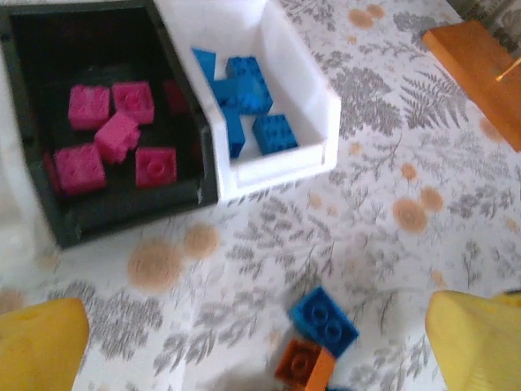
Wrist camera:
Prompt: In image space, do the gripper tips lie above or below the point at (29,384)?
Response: The gripper tips appear above the point at (29,384) in the picture.

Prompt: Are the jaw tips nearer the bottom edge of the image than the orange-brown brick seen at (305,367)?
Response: No.

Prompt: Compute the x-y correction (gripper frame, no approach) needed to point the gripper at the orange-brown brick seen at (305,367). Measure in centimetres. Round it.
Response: Aligning the claw with the orange-brown brick seen at (305,367) in the end effector's frame takes 4 cm to the right and 15 cm down.

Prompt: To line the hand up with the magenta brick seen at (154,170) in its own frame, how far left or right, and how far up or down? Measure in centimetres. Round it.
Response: The alignment correction needed for the magenta brick seen at (154,170) in the gripper's own frame is 8 cm to the left and 4 cm down.

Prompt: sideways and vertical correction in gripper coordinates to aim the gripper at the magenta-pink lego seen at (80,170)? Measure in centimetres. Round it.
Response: In the gripper frame, pointing the fingers straight at the magenta-pink lego seen at (80,170) calls for a shift of 13 cm to the left and 3 cm down.

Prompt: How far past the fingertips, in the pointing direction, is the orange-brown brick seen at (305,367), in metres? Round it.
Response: The gripper's remaining advance to be level with the orange-brown brick seen at (305,367) is 0.09 m.

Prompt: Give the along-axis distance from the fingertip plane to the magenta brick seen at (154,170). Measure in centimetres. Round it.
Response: Along the tool axis, the magenta brick seen at (154,170) sits beyond the tool tip by 19 cm.

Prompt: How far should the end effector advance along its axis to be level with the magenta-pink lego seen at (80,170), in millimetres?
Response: The approach-axis offset between the TCP and the magenta-pink lego seen at (80,170) is 177 mm.

